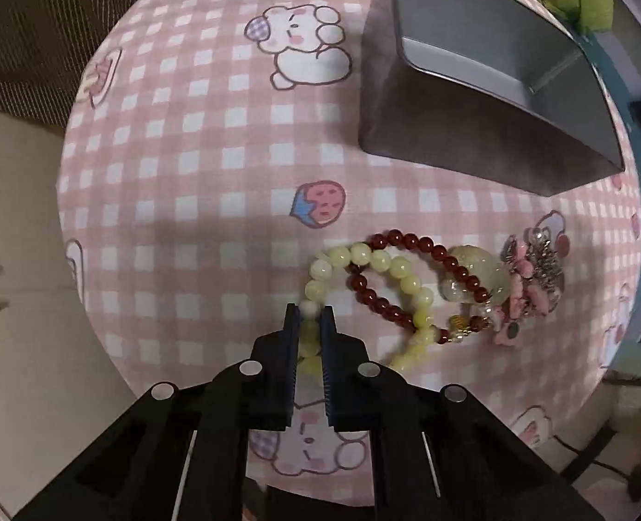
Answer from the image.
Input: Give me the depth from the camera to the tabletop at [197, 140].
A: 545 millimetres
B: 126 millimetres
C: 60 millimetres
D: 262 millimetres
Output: B
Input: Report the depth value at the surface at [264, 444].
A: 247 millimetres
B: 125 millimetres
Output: B
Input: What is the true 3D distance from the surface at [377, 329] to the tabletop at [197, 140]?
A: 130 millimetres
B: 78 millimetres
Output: A
